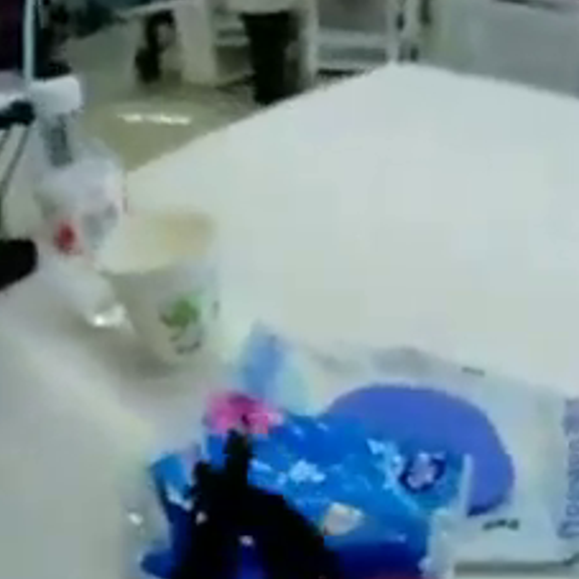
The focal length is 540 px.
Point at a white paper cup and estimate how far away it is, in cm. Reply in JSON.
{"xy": [154, 258], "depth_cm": 30.0}
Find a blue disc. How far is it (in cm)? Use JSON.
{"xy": [409, 411], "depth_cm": 27.4}
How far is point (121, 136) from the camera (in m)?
2.99
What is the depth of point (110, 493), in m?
0.27
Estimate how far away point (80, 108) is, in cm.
29.8
